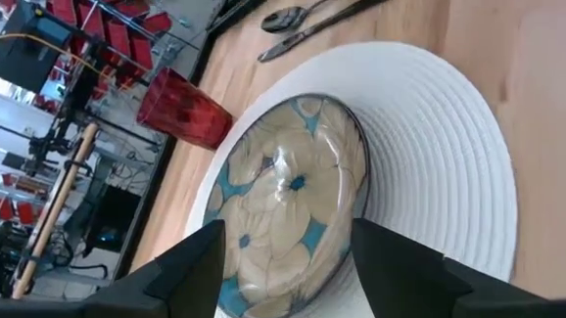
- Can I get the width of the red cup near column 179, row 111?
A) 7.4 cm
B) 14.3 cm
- A)
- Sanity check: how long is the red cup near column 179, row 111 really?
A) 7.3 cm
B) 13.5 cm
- B)
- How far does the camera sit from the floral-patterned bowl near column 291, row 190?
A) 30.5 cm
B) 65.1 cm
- A)
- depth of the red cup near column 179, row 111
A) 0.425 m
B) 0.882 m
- A)
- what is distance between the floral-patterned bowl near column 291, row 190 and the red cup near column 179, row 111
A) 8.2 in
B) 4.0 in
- A)
